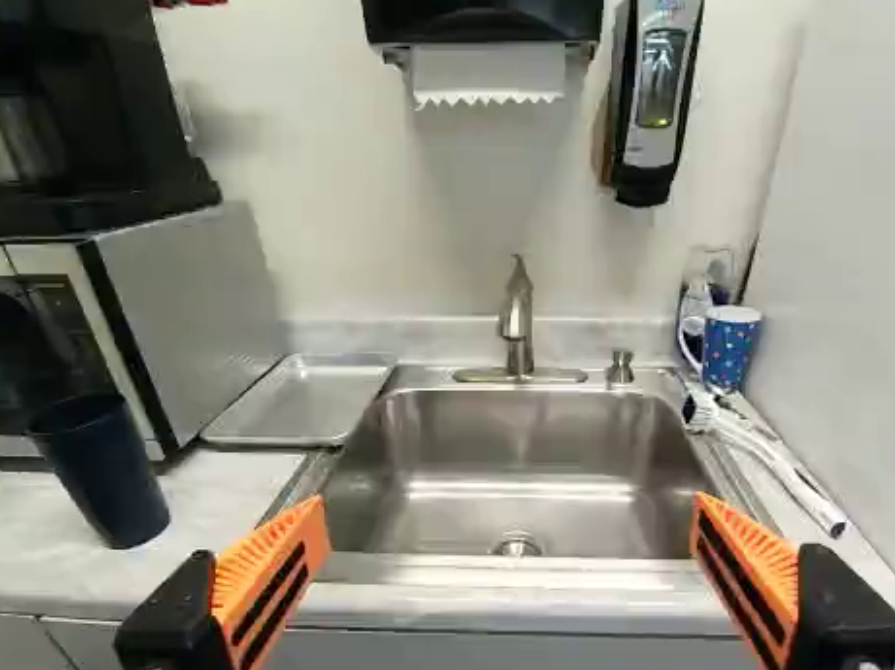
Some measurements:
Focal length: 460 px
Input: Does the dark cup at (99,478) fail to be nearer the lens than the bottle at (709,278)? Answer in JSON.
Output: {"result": "no"}
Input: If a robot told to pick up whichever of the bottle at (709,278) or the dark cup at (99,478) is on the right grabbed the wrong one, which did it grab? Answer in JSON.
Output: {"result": "the dark cup"}
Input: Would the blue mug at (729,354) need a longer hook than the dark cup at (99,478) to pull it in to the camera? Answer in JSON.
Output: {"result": "yes"}
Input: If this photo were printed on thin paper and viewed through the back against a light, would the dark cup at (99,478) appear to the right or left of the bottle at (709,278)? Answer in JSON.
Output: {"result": "right"}
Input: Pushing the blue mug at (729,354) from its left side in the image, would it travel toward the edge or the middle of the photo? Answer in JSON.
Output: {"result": "the edge"}
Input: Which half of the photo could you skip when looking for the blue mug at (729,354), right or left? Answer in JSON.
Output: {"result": "left"}
